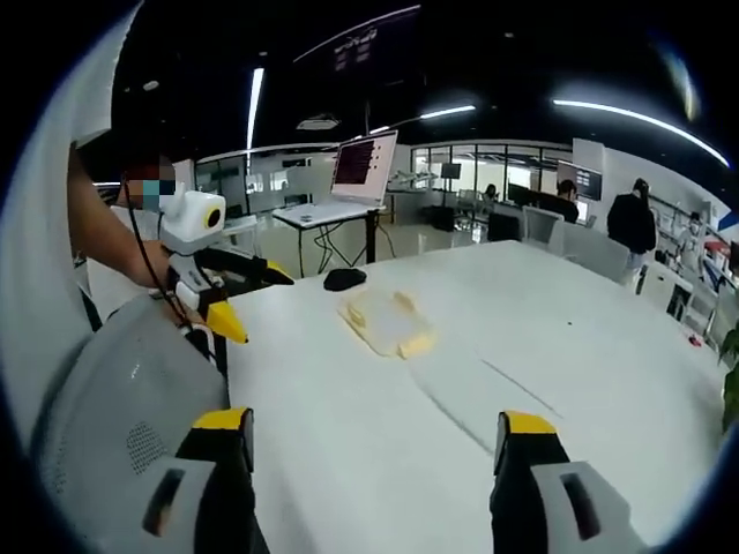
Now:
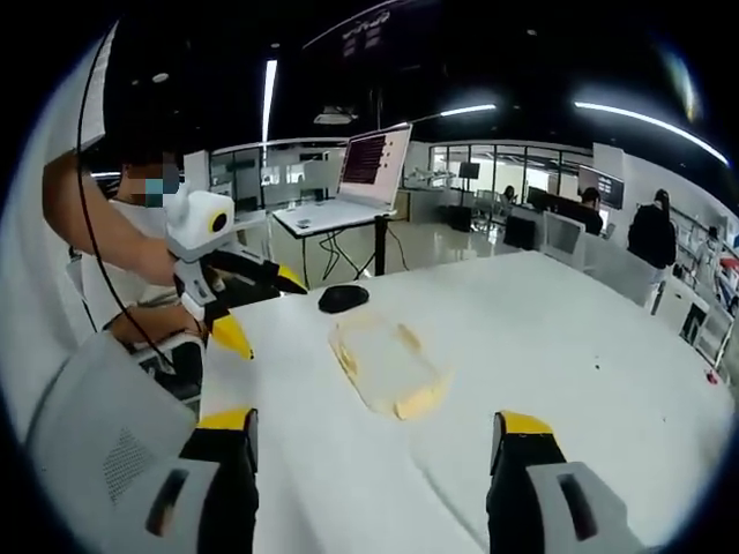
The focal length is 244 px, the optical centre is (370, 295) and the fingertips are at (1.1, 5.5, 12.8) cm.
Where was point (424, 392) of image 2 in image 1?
[422, 339]
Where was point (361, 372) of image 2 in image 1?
[369, 327]
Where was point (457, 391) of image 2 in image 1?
[450, 339]
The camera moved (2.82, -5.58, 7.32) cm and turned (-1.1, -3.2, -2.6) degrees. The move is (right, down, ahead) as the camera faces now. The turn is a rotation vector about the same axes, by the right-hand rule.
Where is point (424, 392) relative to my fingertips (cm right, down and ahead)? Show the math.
Same point in image 1: (422, 339)
Lens distortion: too large to triangulate
Depth ~ 27.5 cm
Right of the camera ~ 6.5 cm
Down from the camera ~ 11.8 cm
From the fingertips = (right, down, depth) - fingertips = (6.5, 11.8, 27.5) - (1.1, 5.5, 12.8) = (5.4, 6.3, 14.7) cm
Would closing now pinch that exact spot? no
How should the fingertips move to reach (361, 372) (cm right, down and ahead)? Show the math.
Same point in image 1: (369, 327)
Lens distortion: small
With the camera's turn undone = (369, 327) rotated by (1.1, 3.2, 2.6) degrees = (381, 323)
Shift in y = 323 - 372 = -49 px
Pixels from centre = 323 - 295 = 28 px
Depth = (focal length * move down - pixels from centre * move ahead) / shift = (244 * (-5.58) - 28 * 7.32) / (-49) = (-1361.52 - 204.96) / (-49) = -1566.48 / (-49) = 32.0 cm
Right of the camera ~ -1.2 cm
Down from the camera ~ 10.5 cm
From the fingertips = (right, down, depth) - fingertips = (-1.2, 10.5, 32.0) - (1.1, 5.5, 12.8) = (-2.3, 5.0, 19.2) cm
Would closing now pinch that exact spot? no
